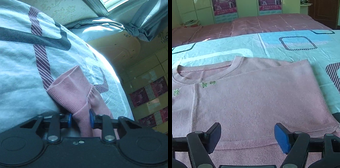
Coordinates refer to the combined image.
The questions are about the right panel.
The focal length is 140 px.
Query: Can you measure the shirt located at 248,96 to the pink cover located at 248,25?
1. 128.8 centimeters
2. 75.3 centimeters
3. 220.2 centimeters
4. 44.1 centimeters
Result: 1. 128.8 centimeters
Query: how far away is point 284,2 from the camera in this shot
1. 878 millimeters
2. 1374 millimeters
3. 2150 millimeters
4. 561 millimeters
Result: 3. 2150 millimeters
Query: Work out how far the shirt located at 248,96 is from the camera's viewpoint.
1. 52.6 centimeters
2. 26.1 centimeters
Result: 2. 26.1 centimeters
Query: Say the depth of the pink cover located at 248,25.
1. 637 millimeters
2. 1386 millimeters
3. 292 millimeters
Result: 2. 1386 millimeters
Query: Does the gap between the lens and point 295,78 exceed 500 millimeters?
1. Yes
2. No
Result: 2. No
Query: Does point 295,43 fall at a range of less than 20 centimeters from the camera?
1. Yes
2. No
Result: 2. No
